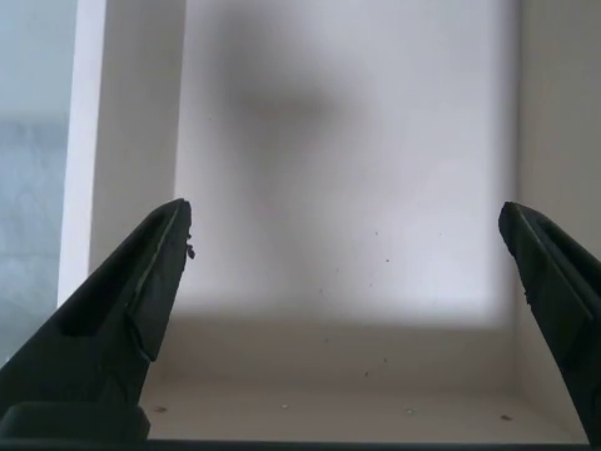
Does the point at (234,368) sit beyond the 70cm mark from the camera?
no
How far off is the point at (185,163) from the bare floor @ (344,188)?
~15.0cm
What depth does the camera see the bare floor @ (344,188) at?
~36.8cm
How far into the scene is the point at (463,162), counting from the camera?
~35.6cm
